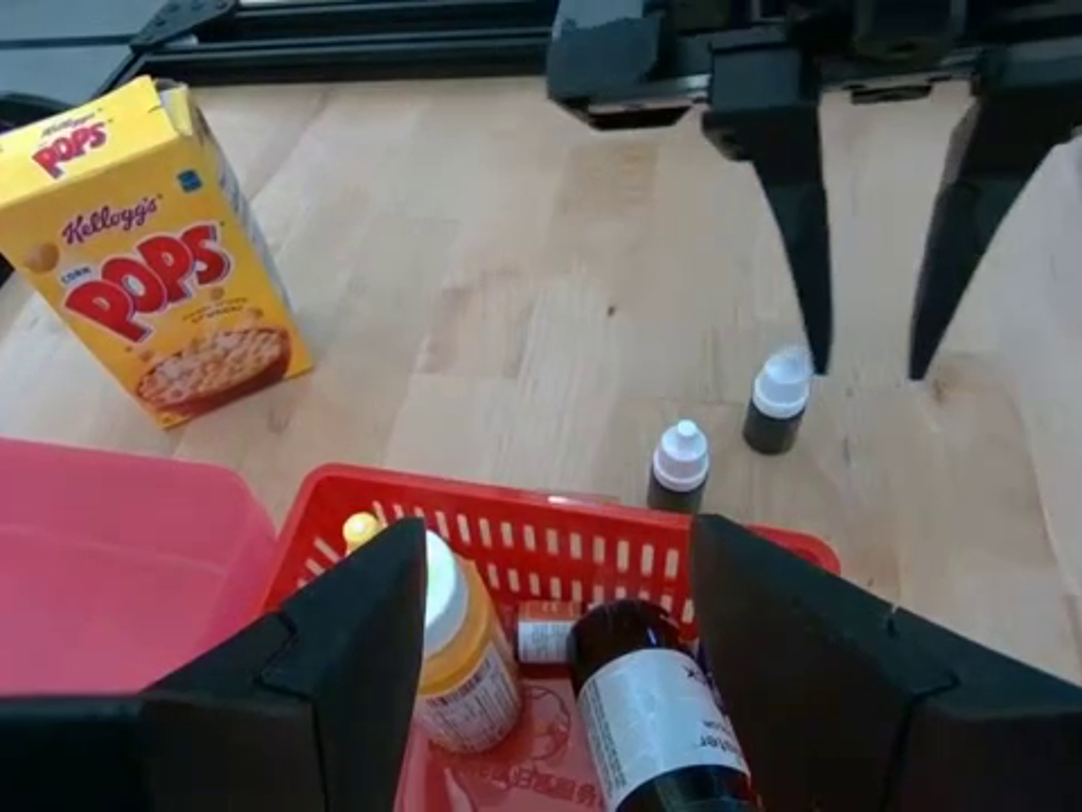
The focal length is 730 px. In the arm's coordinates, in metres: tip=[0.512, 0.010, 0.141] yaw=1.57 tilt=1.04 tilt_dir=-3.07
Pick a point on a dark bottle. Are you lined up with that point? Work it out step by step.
Dark bottle: pixel (654, 720)
Where the gripper would land if lowered straight down: (582, 770)
Offset right in the picture ≈ 0.019 m
Offset up in the picture ≈ 0.000 m
Picture right, in the arm's axes = (cos(yaw), sin(yaw)) = (cos(1.57), sin(1.57)) = (0.001, 1.000)
Picture up, in the arm's axes = (-sin(yaw), cos(yaw)) = (-1.000, 0.001)
Move = offset right · picture right + offset up · picture up = 0.019 · (0.001, 1.000) + 0.000 · (-1.000, 0.001) = (0.000, 0.019) m
New position = tip + move = (0.512, 0.010) + (0.000, 0.019) = (0.512, 0.029) m
Length of the move = √(0.000² + 0.019²) = 0.019 m
Lined up (within 0.02 m)? 0.019 < 0.02, so yes
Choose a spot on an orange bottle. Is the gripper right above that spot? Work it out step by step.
Orange bottle: pixel (463, 662)
Where the gripper would land if lowered straight down: (582, 770)
Offset right in the picture ≈ -0.024 m
Offset up in the picture ≈ 0.008 m
Picture right, in the arm's axes = (cos(yaw), sin(yaw)) = (cos(1.57), sin(1.57)) = (0.001, 1.000)
Picture up, in the arm's axes = (-sin(yaw), cos(yaw)) = (-1.000, 0.001)
Move = offset right · picture right + offset up · picture up = -0.024 · (0.001, 1.000) + 0.008 · (-1.000, 0.001) = (-0.008, -0.024) m
New position = tip + move = (0.512, 0.010) + (-0.008, -0.024) = (0.504, -0.014) m
Length of the move = √((-0.008)² + (-0.024)²) = 0.025 m
Lined up (within 0.02 m)? 0.025 ≥ 0.02, so no
